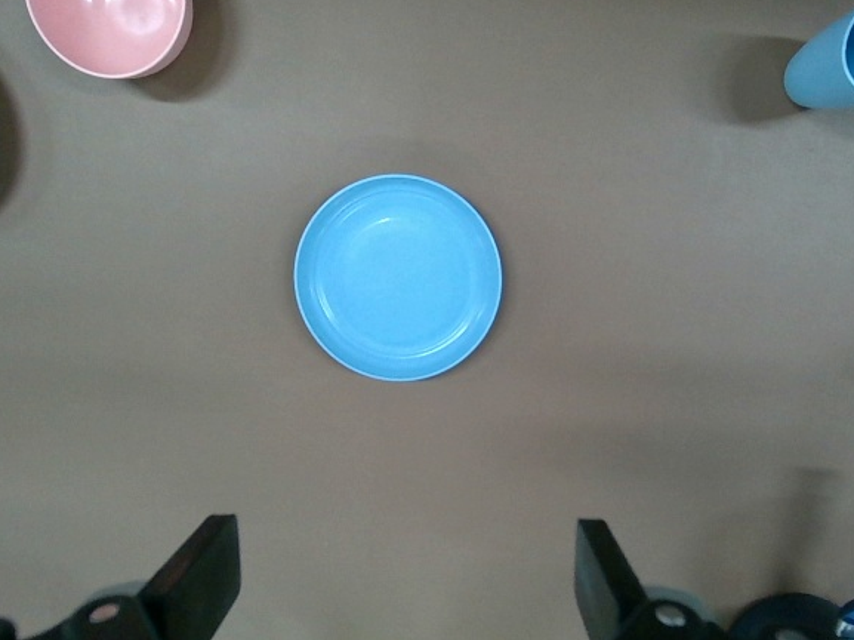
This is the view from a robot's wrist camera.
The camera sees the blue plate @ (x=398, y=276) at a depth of 0.564 m.
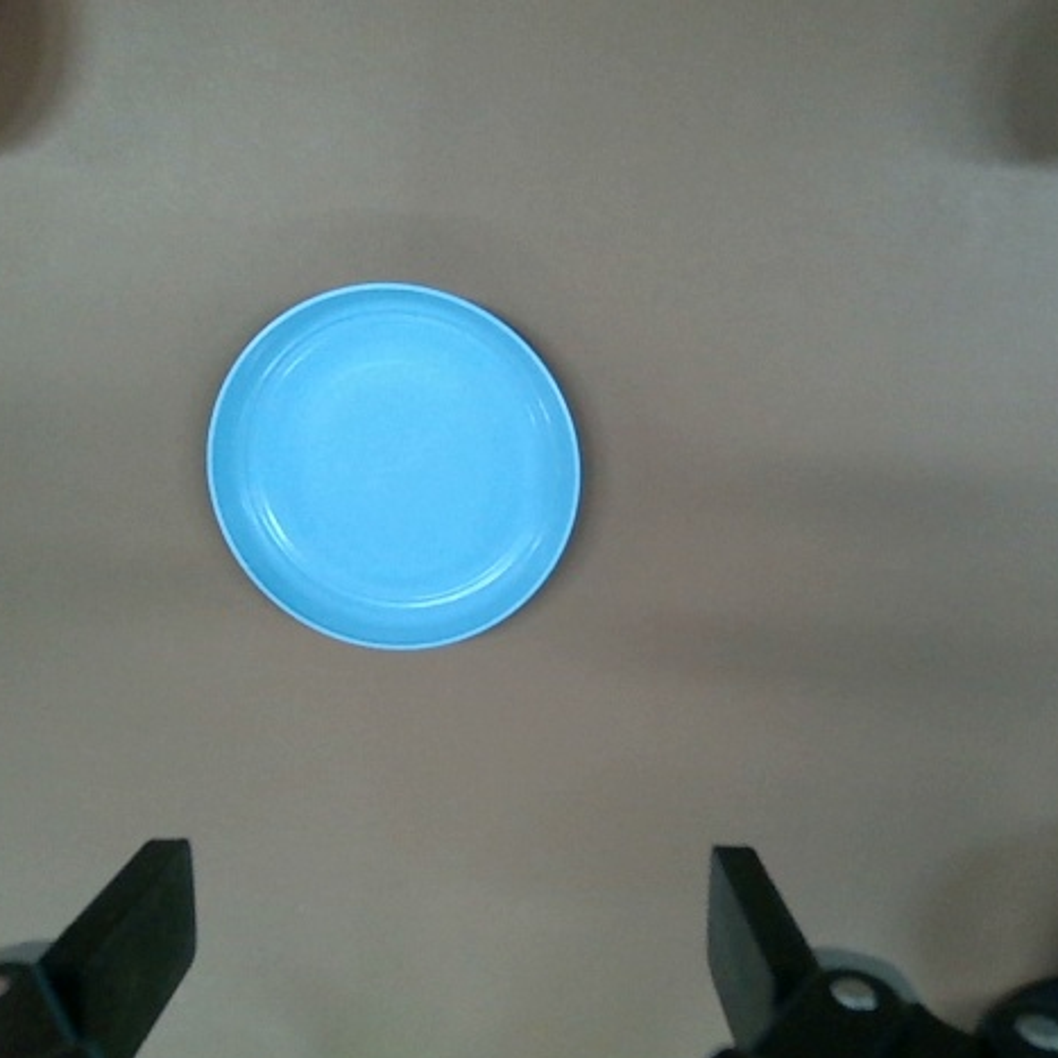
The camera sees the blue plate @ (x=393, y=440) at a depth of 0.479 m.
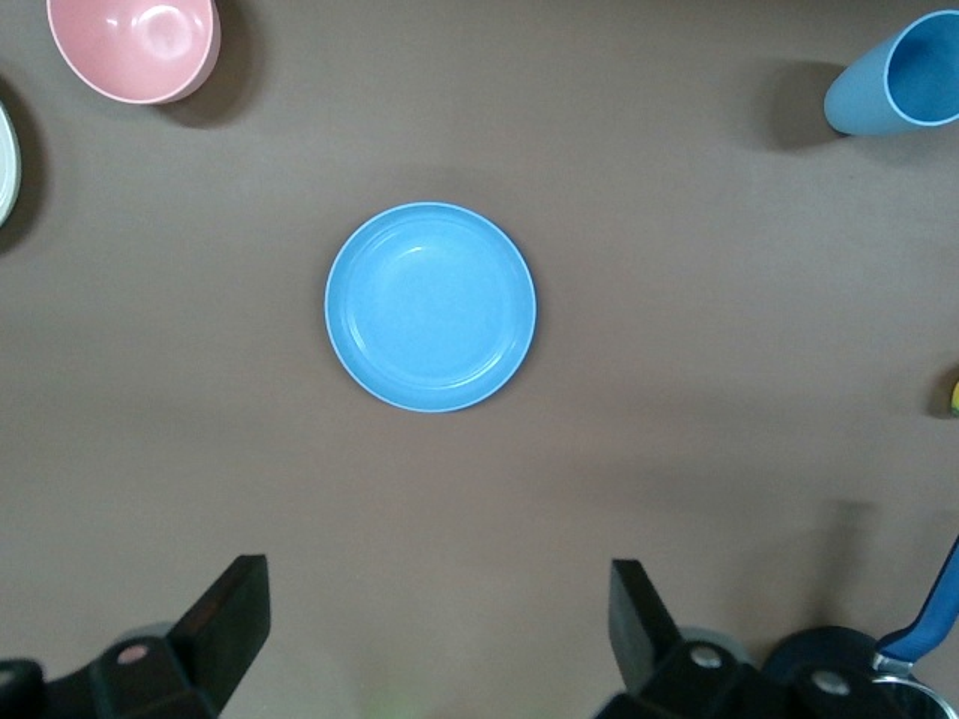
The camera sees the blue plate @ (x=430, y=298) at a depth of 0.560 m.
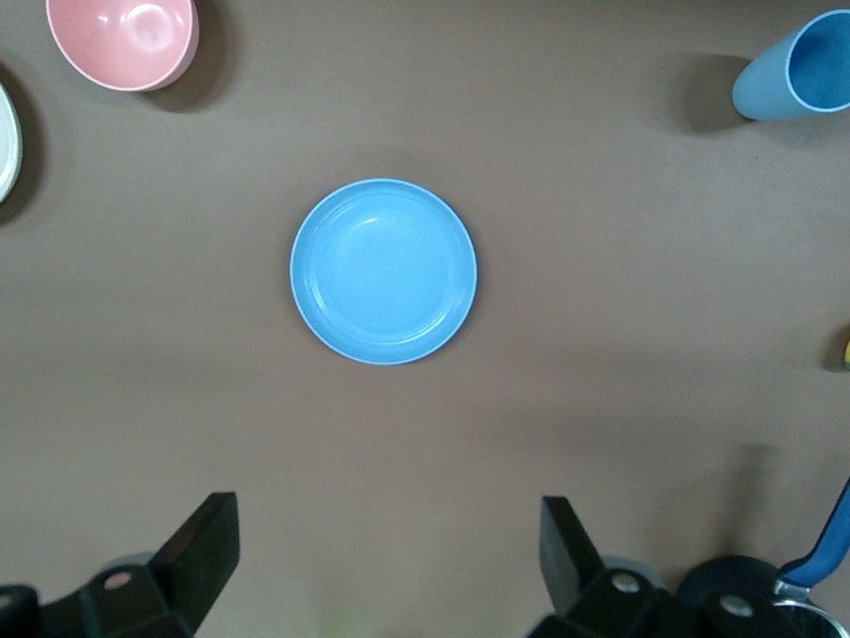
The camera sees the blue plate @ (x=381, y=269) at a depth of 0.562 m.
